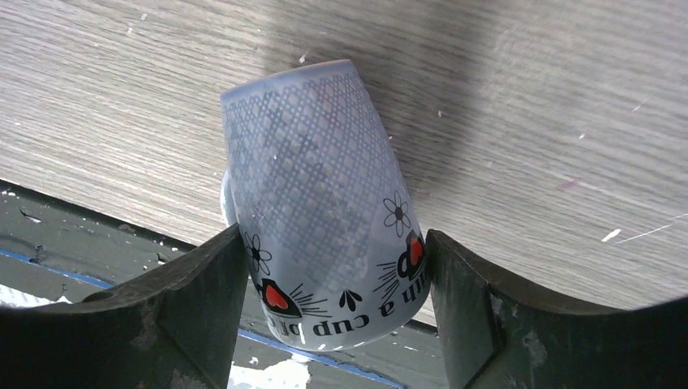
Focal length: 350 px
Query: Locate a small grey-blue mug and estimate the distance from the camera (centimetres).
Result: (316, 187), 11 centimeters
